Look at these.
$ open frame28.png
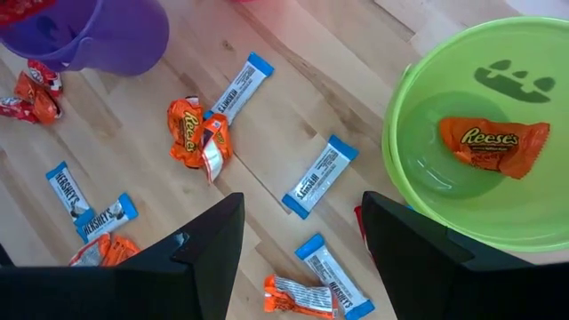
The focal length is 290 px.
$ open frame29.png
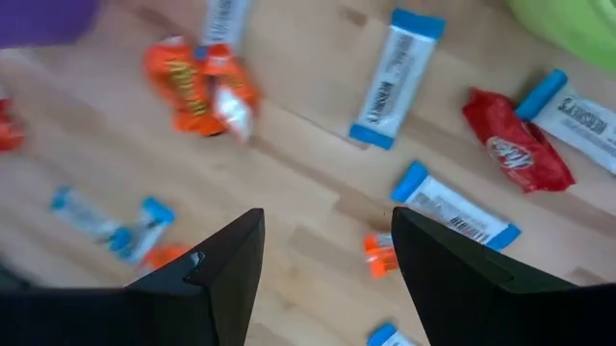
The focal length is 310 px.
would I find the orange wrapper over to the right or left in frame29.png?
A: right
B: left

B

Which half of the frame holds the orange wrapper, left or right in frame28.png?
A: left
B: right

B

